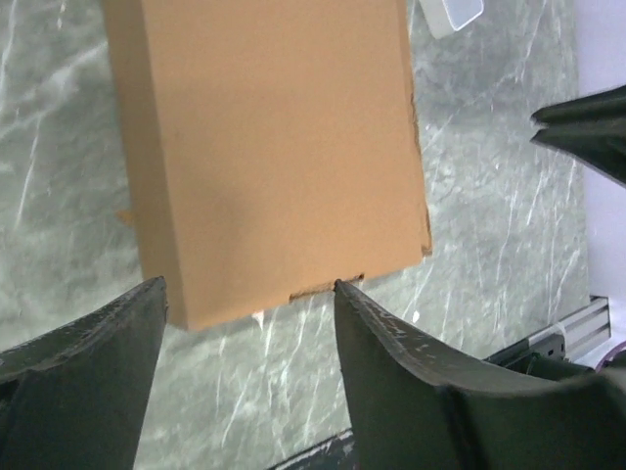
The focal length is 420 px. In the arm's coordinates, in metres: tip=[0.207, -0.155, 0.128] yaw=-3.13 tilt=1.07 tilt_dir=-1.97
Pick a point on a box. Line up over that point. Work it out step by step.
Box: pixel (265, 85)
Spot straight below the gripper: (177, 278)
Gap right in the picture ≈ 0.046 m
Gap up in the picture ≈ 0.101 m
Picture right, in the arm's axes = (cos(yaw), sin(yaw)) = (cos(-3.13), sin(-3.13)) = (-1.000, -0.012)
Picture up, in the arm's axes = (-sin(yaw), cos(yaw)) = (0.012, -1.000)
Move = gap right · picture right + gap up · picture up = 0.046 · (-1.000, -0.012) + 0.101 · (0.012, -1.000) = (-0.045, -0.102) m
Goal = tip + move = (0.207, -0.155) + (-0.045, -0.102) = (0.162, -0.257) m
Distance to move = √((-0.045)² + (-0.102)²) = 0.111 m
Lined up before the move (within 0.02 m)? 0.111 ≥ 0.02, so no
